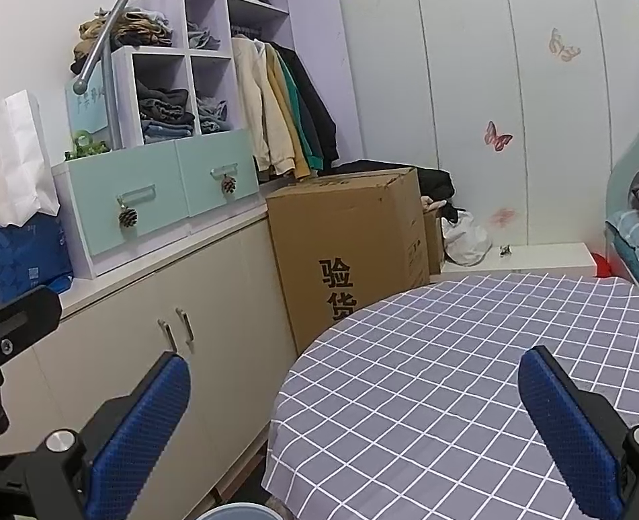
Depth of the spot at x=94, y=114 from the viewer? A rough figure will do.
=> 107 cm
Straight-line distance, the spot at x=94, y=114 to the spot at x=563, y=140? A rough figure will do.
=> 177 cm
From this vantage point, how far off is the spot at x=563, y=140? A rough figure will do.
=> 148 cm
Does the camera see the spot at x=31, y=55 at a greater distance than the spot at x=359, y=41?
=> No
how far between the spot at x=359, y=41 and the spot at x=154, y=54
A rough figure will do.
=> 102 cm
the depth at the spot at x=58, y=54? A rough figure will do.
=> 106 cm
